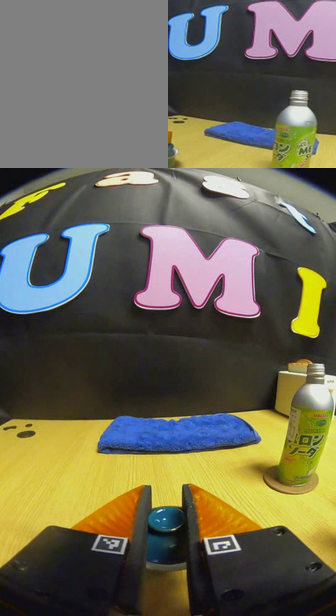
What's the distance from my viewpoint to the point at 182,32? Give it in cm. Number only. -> 67.7
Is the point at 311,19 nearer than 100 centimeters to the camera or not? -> Yep
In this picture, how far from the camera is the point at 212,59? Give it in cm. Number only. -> 66.0
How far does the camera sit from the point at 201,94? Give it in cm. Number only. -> 70.2
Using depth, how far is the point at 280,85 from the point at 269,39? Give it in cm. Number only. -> 19.0
